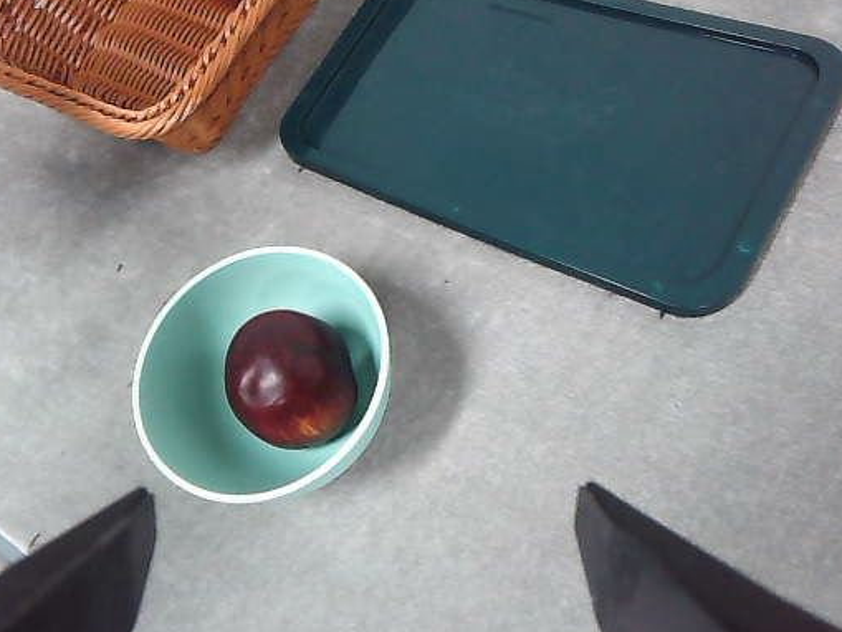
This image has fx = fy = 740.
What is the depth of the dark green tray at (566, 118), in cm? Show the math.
Real span ≈ 27.1 cm
Opposite edges: (349, 22), (793, 195)
Span in pixels = √((793 − 349)² + (195 − 22)²) = 477 px
Depth = focal length × real span / span in pixels = 740 × 27.1 / 477 = 42.0 cm
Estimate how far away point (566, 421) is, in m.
0.335
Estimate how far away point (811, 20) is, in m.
0.383
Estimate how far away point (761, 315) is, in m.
0.331
